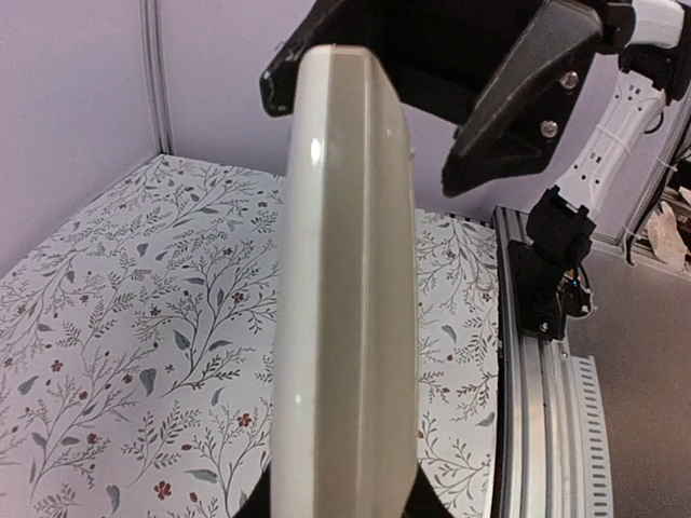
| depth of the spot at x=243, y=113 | 27.0 inches |
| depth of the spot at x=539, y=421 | 13.0 inches |
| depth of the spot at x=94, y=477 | 9.6 inches |
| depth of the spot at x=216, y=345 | 15.0 inches |
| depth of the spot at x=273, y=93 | 4.0 inches |
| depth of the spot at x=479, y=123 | 3.2 inches |
